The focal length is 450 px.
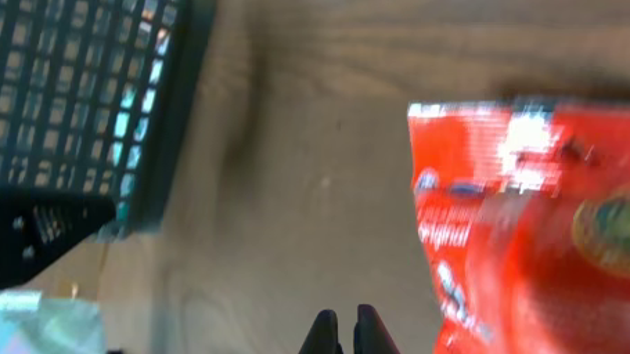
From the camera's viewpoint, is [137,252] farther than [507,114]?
Yes

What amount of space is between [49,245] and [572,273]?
0.33 metres

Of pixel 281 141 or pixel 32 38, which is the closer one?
pixel 281 141

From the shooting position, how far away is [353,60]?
26.4 cm

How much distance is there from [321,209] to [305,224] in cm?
1.9

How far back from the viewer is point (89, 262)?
39.59 inches

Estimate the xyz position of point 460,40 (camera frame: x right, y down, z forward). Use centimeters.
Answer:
(6.3, -5.9, 19.1)

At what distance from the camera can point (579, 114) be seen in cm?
11.5

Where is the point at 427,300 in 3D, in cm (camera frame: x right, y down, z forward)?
(4.6, 5.1, 18.0)

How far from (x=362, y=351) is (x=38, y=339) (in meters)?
1.18

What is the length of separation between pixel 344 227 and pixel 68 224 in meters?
0.21

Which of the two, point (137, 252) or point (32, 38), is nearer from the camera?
point (32, 38)

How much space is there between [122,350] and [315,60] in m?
0.57

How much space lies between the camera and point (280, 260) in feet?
0.97

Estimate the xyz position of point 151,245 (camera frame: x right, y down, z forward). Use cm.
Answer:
(-22.3, 9.4, 62.5)

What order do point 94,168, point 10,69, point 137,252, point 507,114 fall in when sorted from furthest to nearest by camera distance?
point 137,252
point 94,168
point 10,69
point 507,114

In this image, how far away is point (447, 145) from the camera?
14.2 centimetres

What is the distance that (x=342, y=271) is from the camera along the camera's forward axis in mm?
235

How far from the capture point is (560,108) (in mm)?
119

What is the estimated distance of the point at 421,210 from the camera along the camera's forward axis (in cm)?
14.7

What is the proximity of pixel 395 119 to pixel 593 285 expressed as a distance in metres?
0.14

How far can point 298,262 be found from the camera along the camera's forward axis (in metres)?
0.28

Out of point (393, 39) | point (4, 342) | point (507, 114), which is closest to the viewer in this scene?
point (507, 114)
